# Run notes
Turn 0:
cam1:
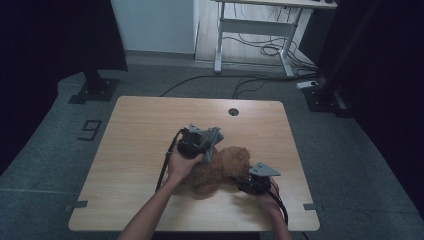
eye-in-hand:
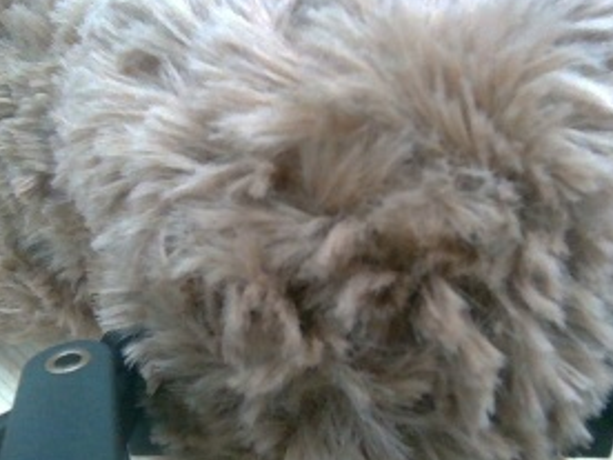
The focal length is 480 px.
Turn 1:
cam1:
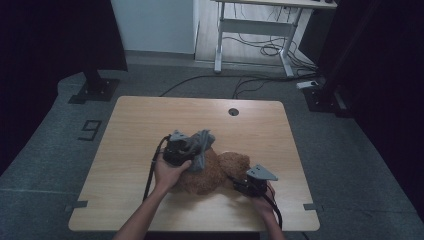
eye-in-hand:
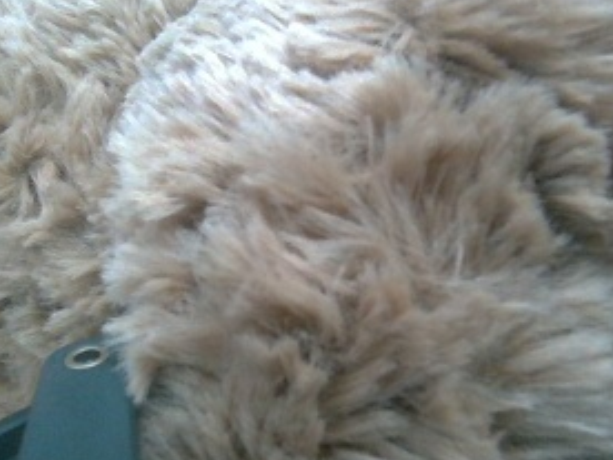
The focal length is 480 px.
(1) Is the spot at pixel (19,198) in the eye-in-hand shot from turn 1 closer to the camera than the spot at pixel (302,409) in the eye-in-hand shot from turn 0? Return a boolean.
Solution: False
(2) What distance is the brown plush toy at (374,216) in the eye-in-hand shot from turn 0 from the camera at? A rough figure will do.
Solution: Around 0.06 meters
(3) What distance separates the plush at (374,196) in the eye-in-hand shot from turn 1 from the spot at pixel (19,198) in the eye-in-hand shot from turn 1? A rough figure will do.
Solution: Around 0.07 meters
